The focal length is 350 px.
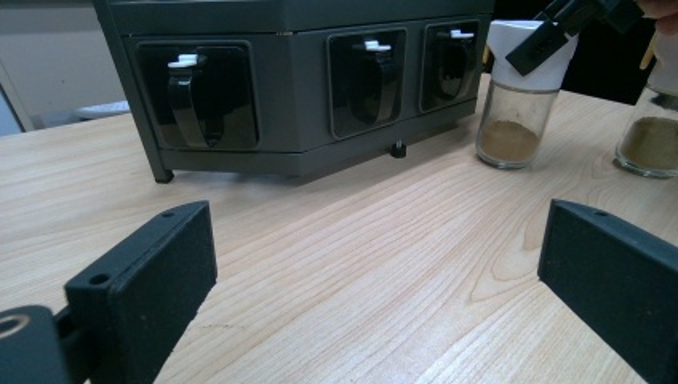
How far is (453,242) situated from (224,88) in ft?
0.59

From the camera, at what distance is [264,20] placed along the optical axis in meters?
0.21

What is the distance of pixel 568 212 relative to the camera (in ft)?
0.28

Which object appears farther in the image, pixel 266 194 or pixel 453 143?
pixel 453 143

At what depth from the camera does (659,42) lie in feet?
0.89

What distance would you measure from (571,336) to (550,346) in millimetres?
14

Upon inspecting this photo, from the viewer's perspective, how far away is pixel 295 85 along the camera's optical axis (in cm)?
22.7

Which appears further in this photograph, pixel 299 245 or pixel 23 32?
pixel 23 32

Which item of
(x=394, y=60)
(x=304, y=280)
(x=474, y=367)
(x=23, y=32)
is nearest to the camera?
(x=474, y=367)

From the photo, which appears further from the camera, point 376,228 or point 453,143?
point 453,143

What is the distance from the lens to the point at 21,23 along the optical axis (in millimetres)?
1115

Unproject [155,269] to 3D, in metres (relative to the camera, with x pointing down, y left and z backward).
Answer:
(0.015, 0.036, -0.067)

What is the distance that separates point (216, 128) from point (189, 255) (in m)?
0.17

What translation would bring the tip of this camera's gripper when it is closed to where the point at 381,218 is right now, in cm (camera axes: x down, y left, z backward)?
(1.1, -2.1, -13.9)

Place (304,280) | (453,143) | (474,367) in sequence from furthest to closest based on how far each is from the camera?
1. (453,143)
2. (304,280)
3. (474,367)

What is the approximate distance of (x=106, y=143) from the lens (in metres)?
0.36

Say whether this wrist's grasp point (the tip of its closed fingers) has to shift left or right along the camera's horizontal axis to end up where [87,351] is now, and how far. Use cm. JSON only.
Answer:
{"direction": "left", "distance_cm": 5.1}

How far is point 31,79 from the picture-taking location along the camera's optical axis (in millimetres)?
1195

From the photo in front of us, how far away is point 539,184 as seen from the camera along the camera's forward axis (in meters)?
0.30

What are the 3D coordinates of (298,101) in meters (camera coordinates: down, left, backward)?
(-0.061, 0.028, -0.234)

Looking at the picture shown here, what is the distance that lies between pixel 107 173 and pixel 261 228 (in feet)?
0.55

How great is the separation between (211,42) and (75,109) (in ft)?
4.75

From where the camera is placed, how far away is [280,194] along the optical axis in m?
0.28

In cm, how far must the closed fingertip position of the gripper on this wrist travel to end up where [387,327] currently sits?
8.5

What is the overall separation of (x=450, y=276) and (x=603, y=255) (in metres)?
0.13

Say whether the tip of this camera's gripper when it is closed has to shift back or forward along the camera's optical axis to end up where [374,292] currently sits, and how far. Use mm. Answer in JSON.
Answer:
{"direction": "forward", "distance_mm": 79}

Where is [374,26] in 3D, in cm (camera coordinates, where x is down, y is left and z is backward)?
(-12.0, -2.6, -25.1)
